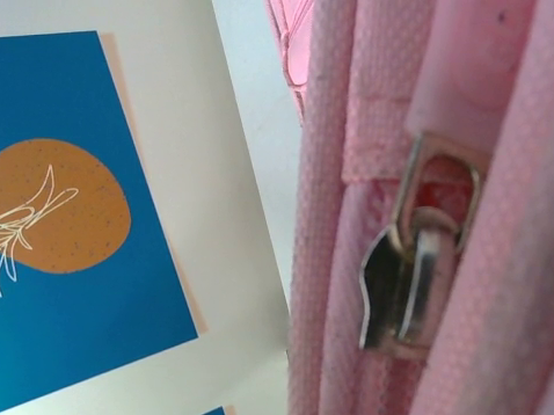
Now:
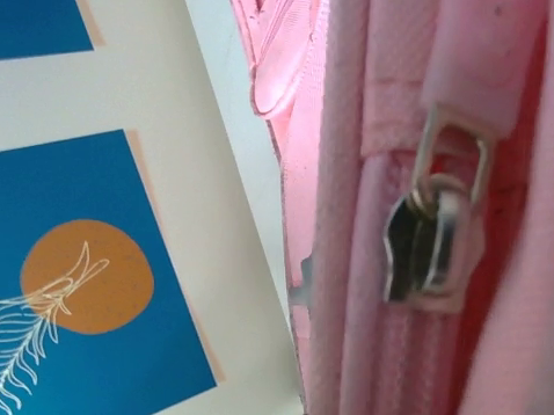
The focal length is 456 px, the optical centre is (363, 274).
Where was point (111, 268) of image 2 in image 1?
[81, 199]
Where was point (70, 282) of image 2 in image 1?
[30, 211]
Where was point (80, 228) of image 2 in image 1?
[44, 149]
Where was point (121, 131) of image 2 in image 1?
[93, 33]
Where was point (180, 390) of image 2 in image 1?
[157, 340]
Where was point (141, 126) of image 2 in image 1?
[119, 30]
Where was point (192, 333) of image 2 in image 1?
[173, 278]
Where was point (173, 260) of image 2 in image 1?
[153, 195]
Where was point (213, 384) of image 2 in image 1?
[194, 335]
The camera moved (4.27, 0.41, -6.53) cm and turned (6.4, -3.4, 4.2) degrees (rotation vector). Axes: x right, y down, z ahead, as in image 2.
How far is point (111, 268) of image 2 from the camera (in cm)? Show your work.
Same point in image 1: (81, 199)
Lens distortion: small
Corrected for the turn = (81, 199) rotated by (-6.4, 3.4, -4.2) degrees = (117, 271)
Shift in x = 117 − 111 = 6 px, too small to triangulate
Depth ≈ 65.2 cm
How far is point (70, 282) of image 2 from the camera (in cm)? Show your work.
Same point in image 1: (30, 211)
Lens distortion: small
Corrected for the turn = (30, 211) rotated by (-6.4, 3.4, -4.2) degrees = (70, 286)
Shift in y = 286 − 282 = 4 px, too small to triangulate
Depth ≈ 62.9 cm
